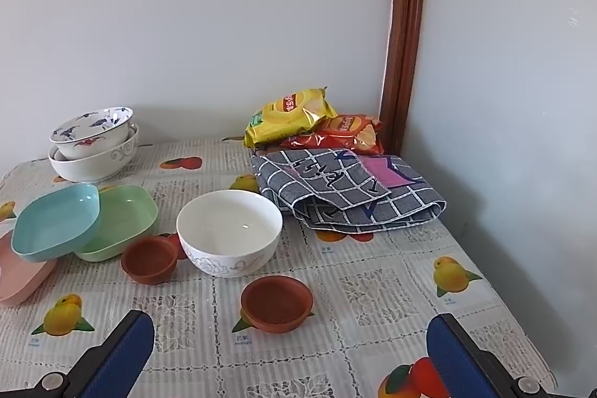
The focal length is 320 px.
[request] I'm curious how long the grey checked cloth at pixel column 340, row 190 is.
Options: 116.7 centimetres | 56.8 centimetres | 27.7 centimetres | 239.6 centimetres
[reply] 27.7 centimetres
